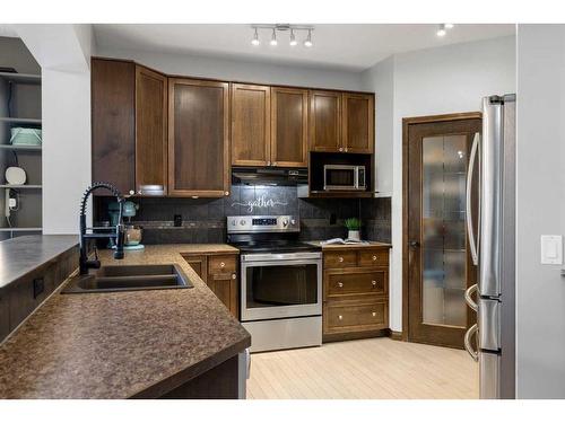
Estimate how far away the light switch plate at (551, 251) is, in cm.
170.1
